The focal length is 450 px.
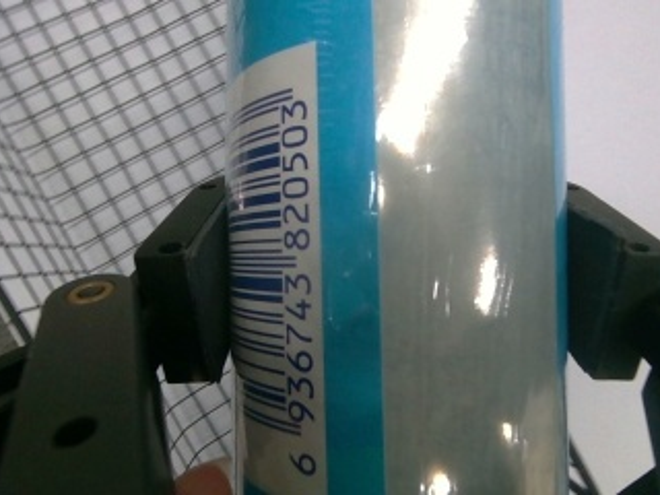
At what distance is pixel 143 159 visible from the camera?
0.230m

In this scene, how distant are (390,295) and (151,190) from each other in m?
0.191

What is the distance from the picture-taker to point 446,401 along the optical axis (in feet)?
0.224

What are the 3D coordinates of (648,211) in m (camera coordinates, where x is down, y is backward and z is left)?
(-0.022, -0.252, -0.190)

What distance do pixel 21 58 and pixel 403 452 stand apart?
25.3cm

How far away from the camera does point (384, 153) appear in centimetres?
7.0

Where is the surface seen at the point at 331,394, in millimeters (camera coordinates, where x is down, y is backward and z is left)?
(24, -72, 0)

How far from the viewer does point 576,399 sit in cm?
25.0

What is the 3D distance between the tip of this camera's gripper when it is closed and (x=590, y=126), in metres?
0.212

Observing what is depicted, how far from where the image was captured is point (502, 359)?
6.9 cm

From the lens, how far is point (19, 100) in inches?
8.88

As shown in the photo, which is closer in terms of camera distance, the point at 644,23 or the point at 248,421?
the point at 248,421

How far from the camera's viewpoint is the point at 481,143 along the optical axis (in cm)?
7.0

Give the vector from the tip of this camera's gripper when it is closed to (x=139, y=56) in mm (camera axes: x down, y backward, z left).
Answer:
(-90, -122, 107)

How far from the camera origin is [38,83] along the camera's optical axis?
22.6 centimetres

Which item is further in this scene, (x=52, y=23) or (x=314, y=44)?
(x=52, y=23)

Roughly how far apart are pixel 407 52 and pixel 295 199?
0.096 ft

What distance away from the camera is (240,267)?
0.280 ft

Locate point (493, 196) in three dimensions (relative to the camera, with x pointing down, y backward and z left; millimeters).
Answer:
(-8, -71, -27)

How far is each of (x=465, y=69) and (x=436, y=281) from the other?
0.112ft

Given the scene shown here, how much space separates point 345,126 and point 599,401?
0.856 ft

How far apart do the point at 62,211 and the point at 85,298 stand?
0.180 meters

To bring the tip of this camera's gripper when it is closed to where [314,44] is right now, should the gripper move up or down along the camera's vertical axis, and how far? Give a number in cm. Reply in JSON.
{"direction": "up", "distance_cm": 2.8}

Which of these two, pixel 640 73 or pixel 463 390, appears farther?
pixel 640 73

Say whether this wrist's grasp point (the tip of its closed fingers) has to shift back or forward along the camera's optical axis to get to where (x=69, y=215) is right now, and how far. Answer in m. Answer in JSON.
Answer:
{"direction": "forward", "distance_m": 0.123}
